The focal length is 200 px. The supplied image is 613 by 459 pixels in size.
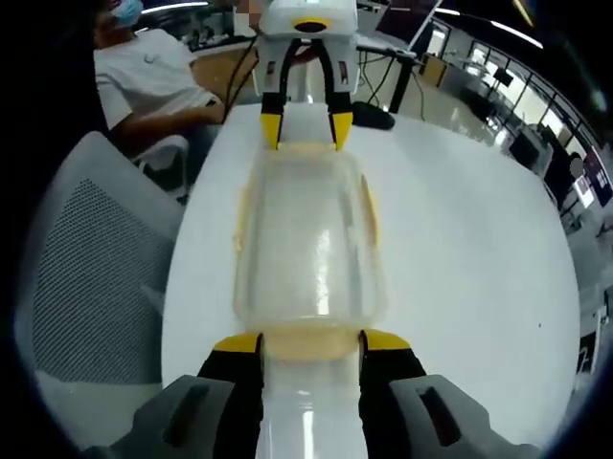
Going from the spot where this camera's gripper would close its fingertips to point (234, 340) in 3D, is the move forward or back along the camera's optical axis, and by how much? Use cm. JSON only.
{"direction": "back", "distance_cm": 4.0}

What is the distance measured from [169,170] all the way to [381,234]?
66.4 centimetres

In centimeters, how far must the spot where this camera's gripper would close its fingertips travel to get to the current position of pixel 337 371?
7.5

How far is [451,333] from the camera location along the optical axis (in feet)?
0.56

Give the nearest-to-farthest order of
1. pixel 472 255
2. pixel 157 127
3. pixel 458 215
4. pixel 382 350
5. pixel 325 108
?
pixel 382 350 < pixel 472 255 < pixel 458 215 < pixel 325 108 < pixel 157 127

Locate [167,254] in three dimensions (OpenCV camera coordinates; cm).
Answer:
(-17.2, 2.3, 20.1)

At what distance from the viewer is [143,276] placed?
165 mm

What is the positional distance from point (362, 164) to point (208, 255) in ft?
0.77

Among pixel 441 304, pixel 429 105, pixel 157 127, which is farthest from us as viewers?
pixel 429 105

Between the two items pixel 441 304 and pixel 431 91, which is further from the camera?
pixel 431 91

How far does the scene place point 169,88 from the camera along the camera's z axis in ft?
1.51

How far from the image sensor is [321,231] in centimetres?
18.6

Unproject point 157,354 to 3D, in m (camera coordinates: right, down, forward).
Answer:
(-0.175, 0.136, 0.153)

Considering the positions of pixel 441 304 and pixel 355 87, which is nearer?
pixel 355 87

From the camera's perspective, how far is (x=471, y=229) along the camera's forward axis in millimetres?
240

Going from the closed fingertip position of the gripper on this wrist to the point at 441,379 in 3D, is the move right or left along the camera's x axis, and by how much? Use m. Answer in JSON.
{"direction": "right", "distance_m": 0.037}

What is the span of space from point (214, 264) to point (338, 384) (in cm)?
17.2

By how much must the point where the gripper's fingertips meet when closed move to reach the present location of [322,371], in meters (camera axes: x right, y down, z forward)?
(0.000, 0.068, 0.026)

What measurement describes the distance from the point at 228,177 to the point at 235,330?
0.628ft

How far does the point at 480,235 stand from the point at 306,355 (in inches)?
11.99

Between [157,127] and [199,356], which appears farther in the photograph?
[157,127]

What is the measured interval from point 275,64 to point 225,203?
0.17 metres

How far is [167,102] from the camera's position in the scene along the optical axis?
0.46 metres

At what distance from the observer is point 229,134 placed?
29.7 cm

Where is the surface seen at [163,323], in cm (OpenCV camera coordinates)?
(-15.4, 9.3, 15.8)

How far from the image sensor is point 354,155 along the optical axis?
0.28m

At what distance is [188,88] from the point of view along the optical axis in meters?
0.49
